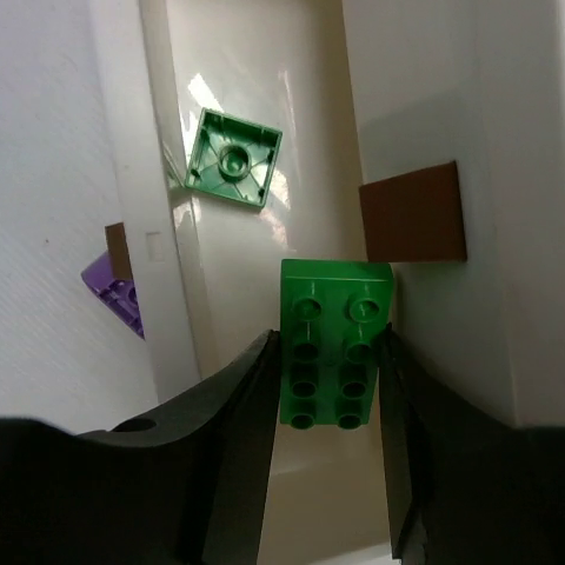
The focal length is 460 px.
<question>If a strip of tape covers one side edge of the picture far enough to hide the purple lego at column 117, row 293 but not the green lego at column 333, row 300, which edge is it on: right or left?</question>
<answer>left</answer>
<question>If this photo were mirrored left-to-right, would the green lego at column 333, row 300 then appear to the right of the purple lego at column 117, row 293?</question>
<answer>no</answer>
